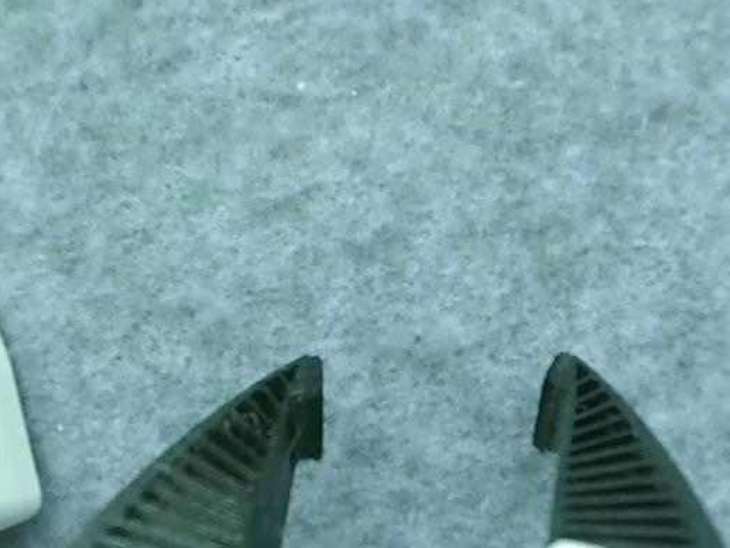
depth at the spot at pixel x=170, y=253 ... 0.14 metres
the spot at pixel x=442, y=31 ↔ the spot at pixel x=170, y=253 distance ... 0.08 metres
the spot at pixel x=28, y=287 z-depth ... 0.14 metres
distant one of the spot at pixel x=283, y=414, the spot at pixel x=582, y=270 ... The spot at pixel x=582, y=270
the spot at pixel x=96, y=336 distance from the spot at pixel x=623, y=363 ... 0.11 metres
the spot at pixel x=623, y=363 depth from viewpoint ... 0.13 metres
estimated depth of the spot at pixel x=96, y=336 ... 0.14 metres
